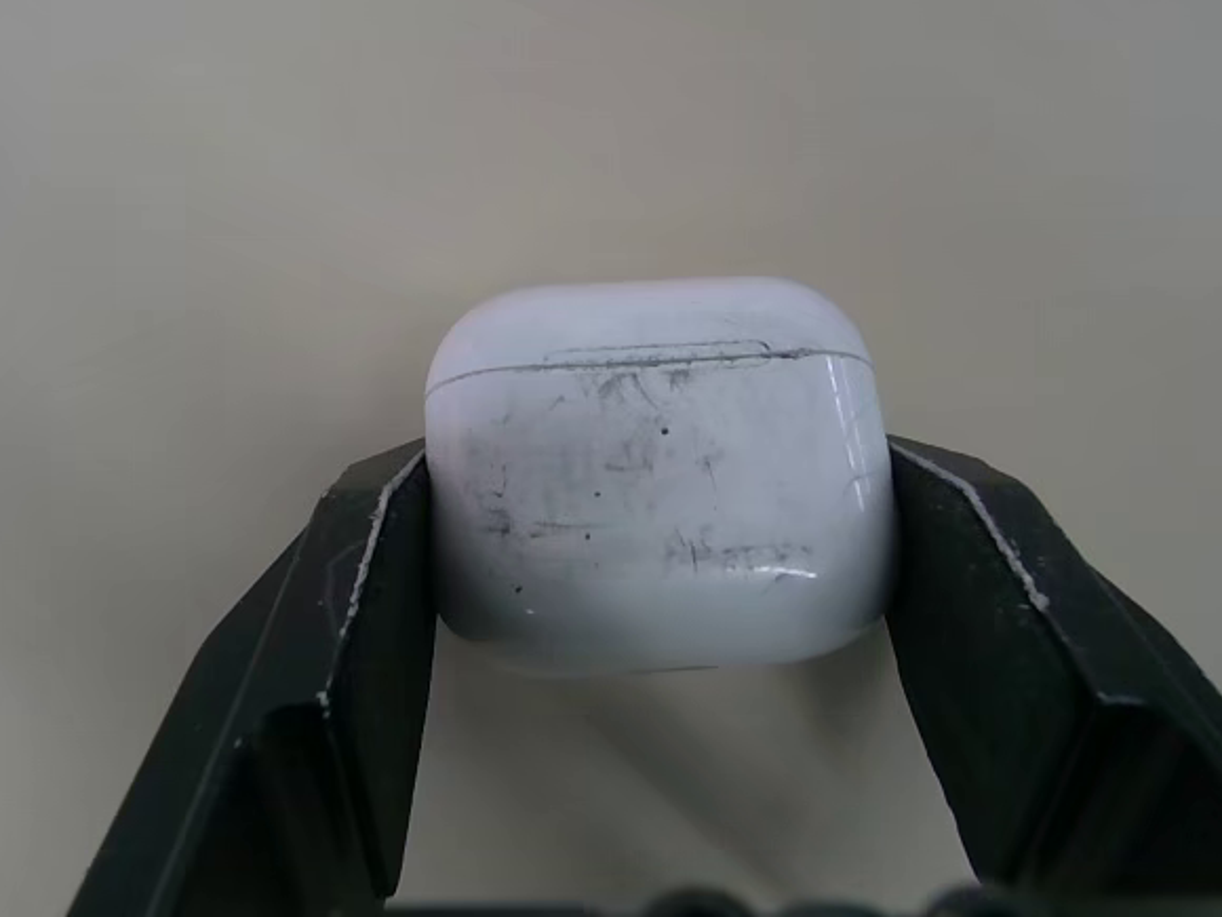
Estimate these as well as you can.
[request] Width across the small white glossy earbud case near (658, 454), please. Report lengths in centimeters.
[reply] Approximately 4.5 centimeters.
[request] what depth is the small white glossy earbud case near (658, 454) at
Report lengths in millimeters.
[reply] Approximately 81 millimeters.
